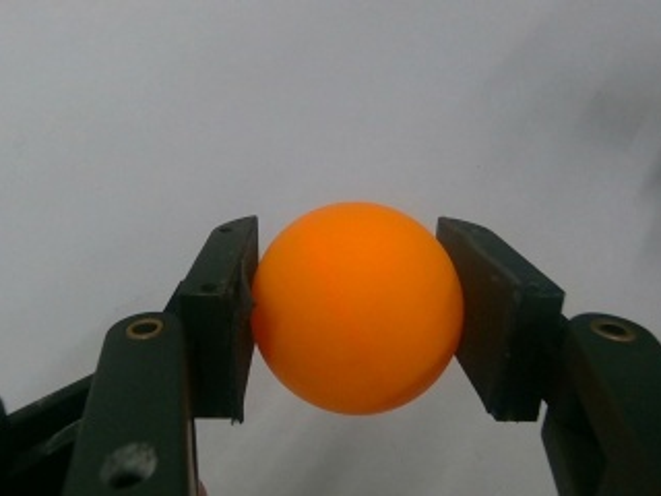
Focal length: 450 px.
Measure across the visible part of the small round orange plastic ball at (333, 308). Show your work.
Physical size ~ 4.0 cm
Opposite edges: (255, 308), (461, 308)
Size in the image = 461 - 255 = 206 px
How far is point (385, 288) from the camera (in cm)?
7.9
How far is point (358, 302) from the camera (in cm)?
7.8
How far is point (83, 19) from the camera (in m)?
0.28
